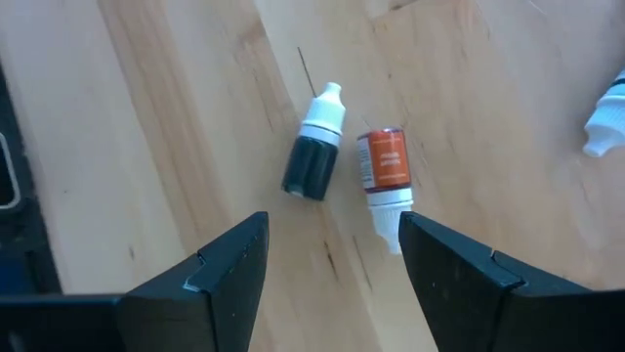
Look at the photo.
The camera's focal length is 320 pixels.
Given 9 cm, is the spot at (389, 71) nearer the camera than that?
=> no
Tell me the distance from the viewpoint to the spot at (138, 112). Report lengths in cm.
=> 15.5 cm
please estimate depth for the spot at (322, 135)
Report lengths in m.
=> 0.125 m
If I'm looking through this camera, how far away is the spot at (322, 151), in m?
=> 0.125 m
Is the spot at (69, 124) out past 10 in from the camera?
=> no
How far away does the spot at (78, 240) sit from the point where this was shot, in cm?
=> 15.6 cm
